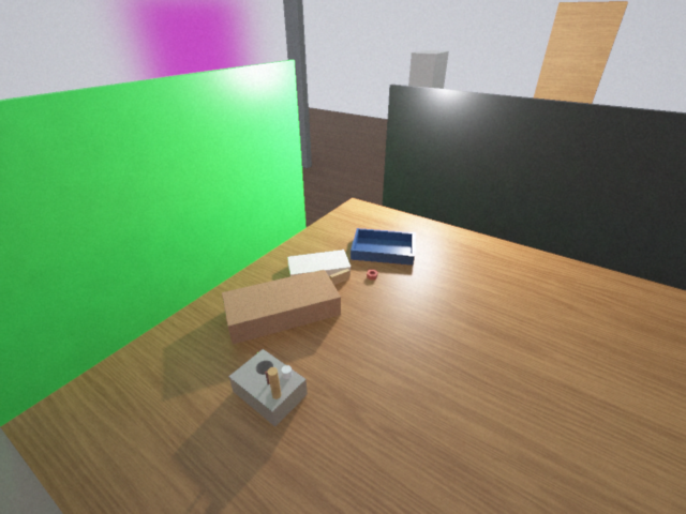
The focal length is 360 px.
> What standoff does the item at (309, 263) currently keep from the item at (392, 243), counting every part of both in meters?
0.017
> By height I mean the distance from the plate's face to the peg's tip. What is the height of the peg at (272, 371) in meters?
0.060
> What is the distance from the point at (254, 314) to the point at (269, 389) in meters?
0.180
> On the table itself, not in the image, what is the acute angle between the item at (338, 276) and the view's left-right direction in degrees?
32
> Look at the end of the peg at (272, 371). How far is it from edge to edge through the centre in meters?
0.015
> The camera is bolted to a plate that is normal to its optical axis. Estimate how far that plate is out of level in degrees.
56
